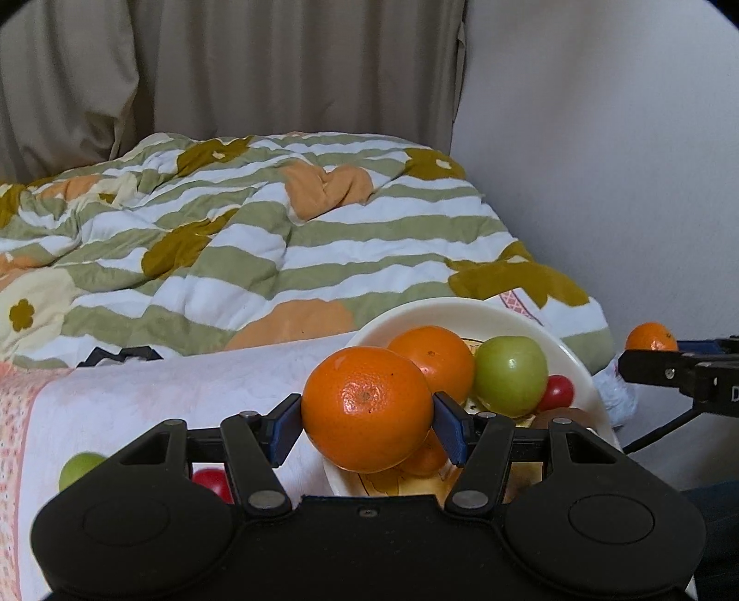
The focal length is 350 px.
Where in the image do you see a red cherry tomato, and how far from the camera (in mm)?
(560, 392), 214 mm

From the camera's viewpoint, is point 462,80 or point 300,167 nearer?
point 300,167

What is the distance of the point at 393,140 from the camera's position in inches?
41.36

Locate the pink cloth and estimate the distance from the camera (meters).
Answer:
(153, 393), 0.216 meters

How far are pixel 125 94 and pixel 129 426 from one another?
1089mm

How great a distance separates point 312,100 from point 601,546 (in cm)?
132.6

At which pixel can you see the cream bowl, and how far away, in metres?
(467, 309), 0.258 metres

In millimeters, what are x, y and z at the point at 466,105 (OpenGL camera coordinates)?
(328, 740, -973)

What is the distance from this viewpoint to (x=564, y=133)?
2.097 feet

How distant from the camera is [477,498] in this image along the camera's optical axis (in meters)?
0.062

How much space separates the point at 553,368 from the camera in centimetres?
24.2

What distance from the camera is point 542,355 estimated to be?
21.2 centimetres

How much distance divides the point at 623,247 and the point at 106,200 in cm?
124.1

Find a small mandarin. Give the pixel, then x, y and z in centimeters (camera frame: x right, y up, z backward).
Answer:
(650, 336), at (15.7, -0.8, -14.7)

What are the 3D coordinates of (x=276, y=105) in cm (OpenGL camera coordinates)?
(-33.1, 77.4, -102.0)

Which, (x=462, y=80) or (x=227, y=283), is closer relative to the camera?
(x=227, y=283)

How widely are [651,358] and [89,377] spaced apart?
0.406 meters

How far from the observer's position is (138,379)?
9.05 inches

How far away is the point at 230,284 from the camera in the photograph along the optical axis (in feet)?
1.621

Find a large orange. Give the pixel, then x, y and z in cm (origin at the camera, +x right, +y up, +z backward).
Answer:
(368, 408), at (0.0, -3.2, -12.8)

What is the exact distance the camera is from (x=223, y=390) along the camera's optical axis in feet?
0.744

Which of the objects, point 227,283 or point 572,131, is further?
point 572,131

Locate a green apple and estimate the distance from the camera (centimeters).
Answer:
(511,376), 20.4 centimeters
